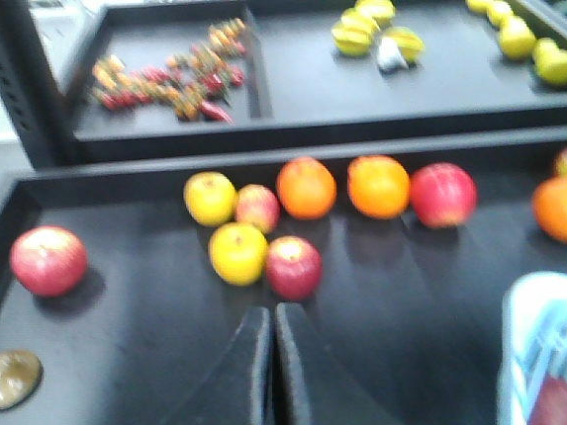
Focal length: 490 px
width of the apple near (48, 256) in scene - 9.9 centimetres
